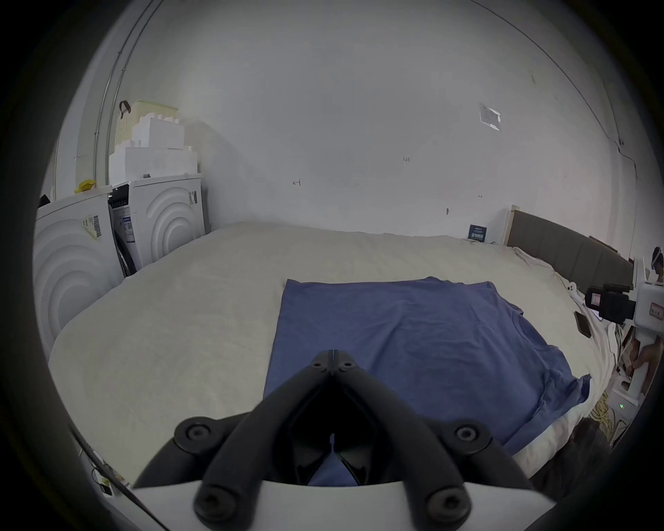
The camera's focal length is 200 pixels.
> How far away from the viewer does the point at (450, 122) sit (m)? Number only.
0.891
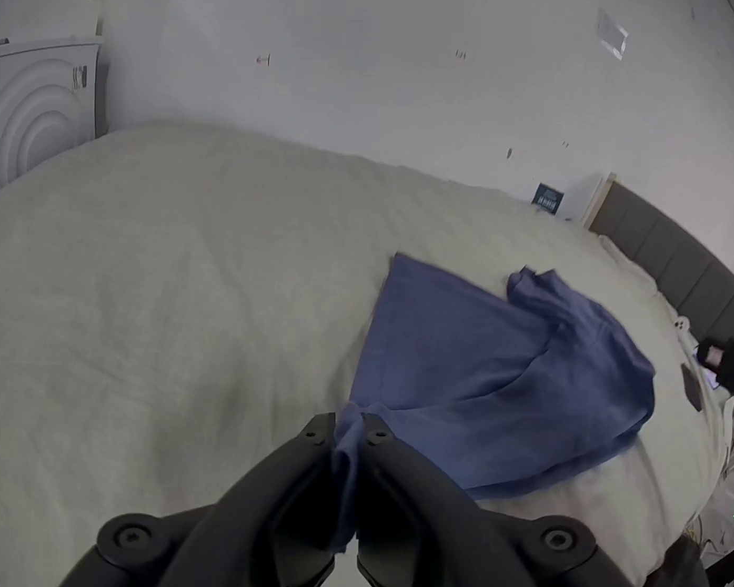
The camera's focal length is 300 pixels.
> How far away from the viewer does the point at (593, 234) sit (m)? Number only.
1.123
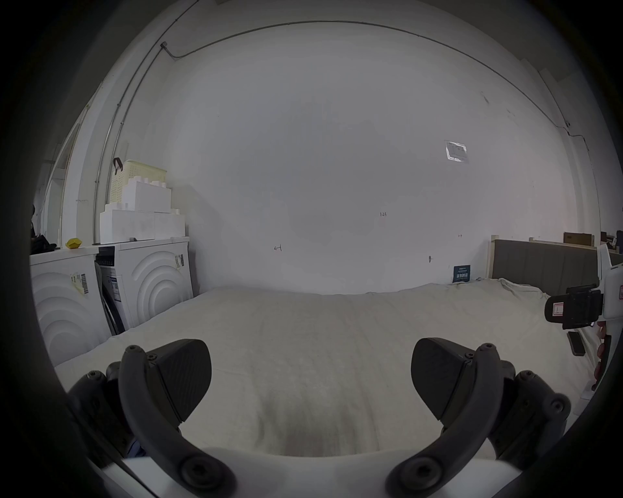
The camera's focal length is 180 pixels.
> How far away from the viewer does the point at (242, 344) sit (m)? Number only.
0.493
